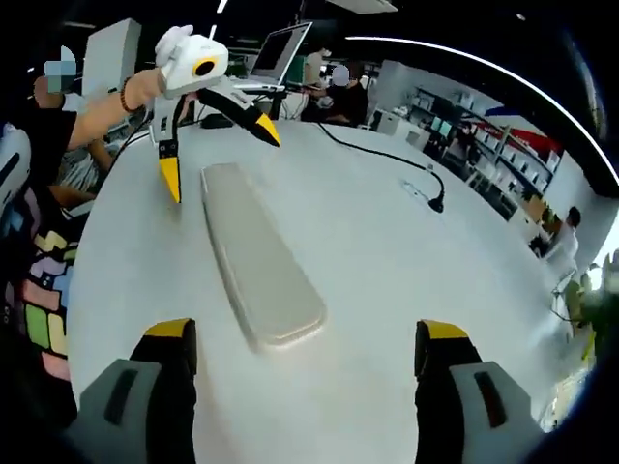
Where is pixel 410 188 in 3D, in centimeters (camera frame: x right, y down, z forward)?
(23.2, -9.9, 41.1)

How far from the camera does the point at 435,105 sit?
2675 millimetres

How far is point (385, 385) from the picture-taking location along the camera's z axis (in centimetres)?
11.7

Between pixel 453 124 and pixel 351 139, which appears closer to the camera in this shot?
pixel 351 139

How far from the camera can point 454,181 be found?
0.637 meters

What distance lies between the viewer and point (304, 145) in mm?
450

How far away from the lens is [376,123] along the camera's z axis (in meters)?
2.895

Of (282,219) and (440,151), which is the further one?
(440,151)

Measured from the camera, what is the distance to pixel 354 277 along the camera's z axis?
7.63 inches

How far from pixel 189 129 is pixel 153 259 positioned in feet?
1.458

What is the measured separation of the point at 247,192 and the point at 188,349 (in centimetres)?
17.5

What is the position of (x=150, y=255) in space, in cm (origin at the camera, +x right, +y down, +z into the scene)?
(-15.2, 2.3, 15.4)

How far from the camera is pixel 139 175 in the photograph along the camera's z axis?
0.242m

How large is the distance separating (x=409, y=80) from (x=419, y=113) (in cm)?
97.8

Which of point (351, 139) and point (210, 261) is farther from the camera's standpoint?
point (351, 139)

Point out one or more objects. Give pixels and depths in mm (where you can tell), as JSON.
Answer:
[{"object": "cable", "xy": [430, 198]}, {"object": "laptop", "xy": [280, 47]}, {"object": "case", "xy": [256, 256], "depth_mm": 156}]

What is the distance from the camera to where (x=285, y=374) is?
0.115 metres

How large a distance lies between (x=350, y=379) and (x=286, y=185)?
25.7 centimetres
